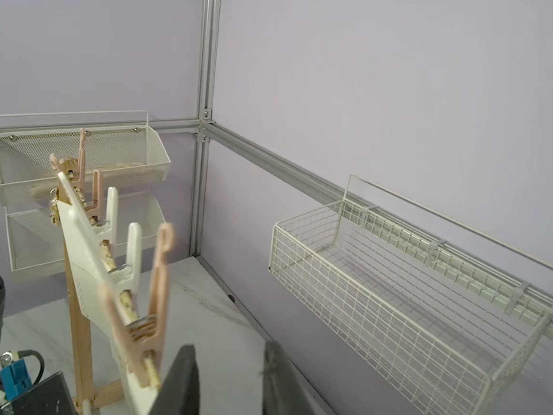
Where along the depth axis is point [452, 102], counting from the camera? Tell me briefly.
Its depth is about 43.1 cm.
What is the depth value of point [183, 358]? Tell me briefly.
I'd say 8.8 cm.
Less than 20 cm between the lens and point [385, 214]?
No
What's the z-distance of point [459, 103] from the camera? Tell me briefly.
Roughly 42.6 cm.
Depth-wise, which is further back, point [301, 158] or point [390, 298]? Tell me briefly.
point [301, 158]
